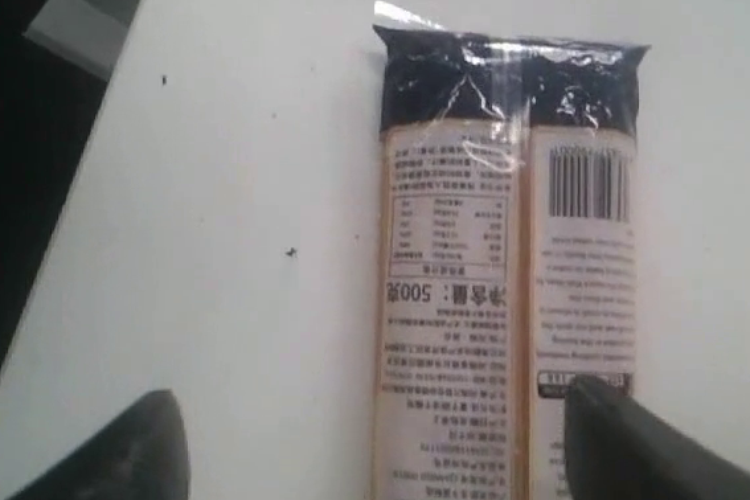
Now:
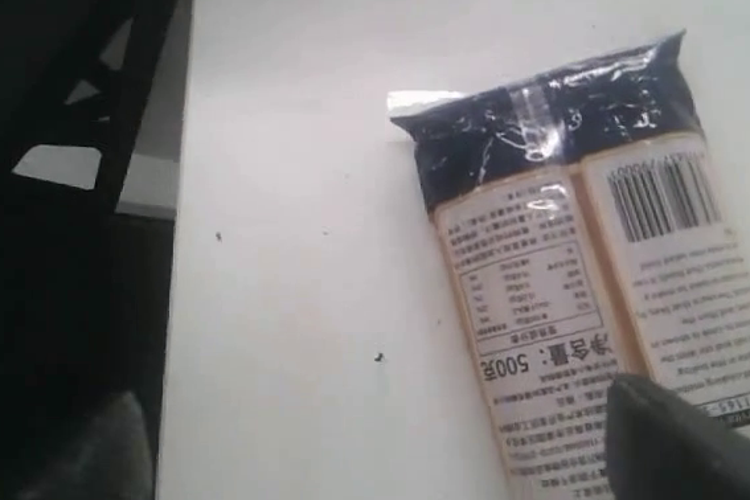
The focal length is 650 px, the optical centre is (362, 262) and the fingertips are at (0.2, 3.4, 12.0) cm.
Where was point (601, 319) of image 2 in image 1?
[505, 274]
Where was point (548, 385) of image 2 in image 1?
[441, 319]
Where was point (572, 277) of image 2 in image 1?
[493, 229]
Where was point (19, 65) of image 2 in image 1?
out of view
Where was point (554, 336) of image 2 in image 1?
[461, 277]
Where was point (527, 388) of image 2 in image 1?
[423, 316]
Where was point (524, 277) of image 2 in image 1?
[453, 216]
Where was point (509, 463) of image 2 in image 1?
[384, 378]
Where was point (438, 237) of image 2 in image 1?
[384, 156]
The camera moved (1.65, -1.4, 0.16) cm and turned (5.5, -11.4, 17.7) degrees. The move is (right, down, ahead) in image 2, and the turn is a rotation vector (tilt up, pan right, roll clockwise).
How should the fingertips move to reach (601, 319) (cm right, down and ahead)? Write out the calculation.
In image 1: (505, 274)
Lens distortion: small
Without the rotation = (505, 274) rotated by (-5.5, 11.4, -17.7) degrees = (654, 271)
Parallax in x = 654 − 601 = 53 px
Pixels from centre = 654 − 362 = 292 px
Depth = (focal length × move right − pixels from centre × move ahead) ÷ parallax = (650 × 1.65 − 292 × 0.16) ÷ 53 = (1072.5 − 46.72) ÷ 53 = 1025.78 ÷ 53 = 19.4 cm
Right of the camera = (x − centre x) × depth ÷ focal length = (601 − 362) × 19.4 ÷ 650 = 7.1 cm
Down from the camera = (y − centre y) × depth ÷ focal length = (319 − 262) × 19.4 ÷ 650 = 1.7 cm
Offset = (right, down, depth) − fingertips = (7.1, 1.7, 19.4) − (0.2, 3.4, 12.0) = (6.9, -1.7, 7.4) cm
Is that point where the fingertips would close? no
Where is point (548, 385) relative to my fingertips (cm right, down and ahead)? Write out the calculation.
In image 1: (441, 319)
Lens distortion: small
Without the rotation = (441, 319) rotated by (-5.5, 11.4, -17.7) degrees = (602, 337)
Parallax in x = 602 − 548 = 54 px
Pixels from centre = 602 − 362 = 240 px
Depth = (focal length × move right − pixels from centre × move ahead) ÷ parallax = (650 × 1.65 − 240 × 0.16) ÷ 54 = (1072.5 − 38.4) ÷ 54 = 1034.1 ÷ 54 = 19.1 cm
Right of the camera = (x − centre x) × depth ÷ focal length = (548 − 362) × 19.1 ÷ 650 = 5.5 cm
Down from the camera = (y − centre y) × depth ÷ focal length = (385 − 262) × 19.1 ÷ 650 = 3.6 cm
Offset = (right, down, depth) − fingertips = (5.5, 3.6, 19.1) − (0.2, 3.4, 12.0) = (5.3, 0.2, 7.1) cm
Is that point where the fingertips would close? no
